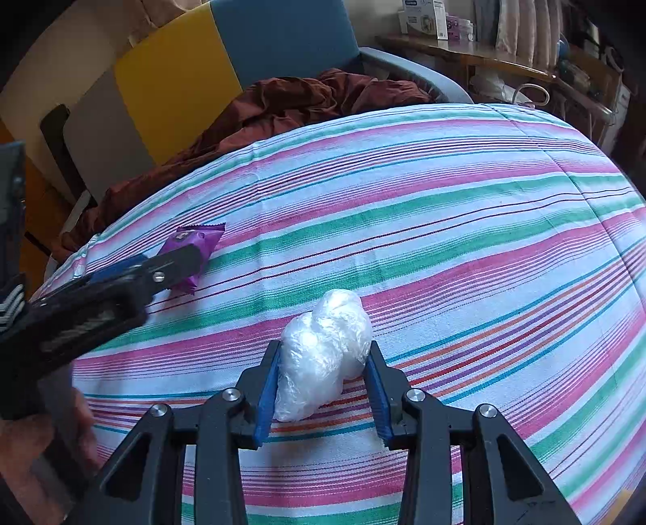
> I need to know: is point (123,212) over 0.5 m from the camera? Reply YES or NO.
NO.
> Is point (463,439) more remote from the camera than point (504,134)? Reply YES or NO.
NO.
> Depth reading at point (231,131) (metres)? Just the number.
0.334
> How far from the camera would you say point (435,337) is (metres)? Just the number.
0.119
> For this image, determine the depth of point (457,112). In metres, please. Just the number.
0.220
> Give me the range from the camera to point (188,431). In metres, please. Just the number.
0.060
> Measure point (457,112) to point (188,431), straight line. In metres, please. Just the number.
0.371
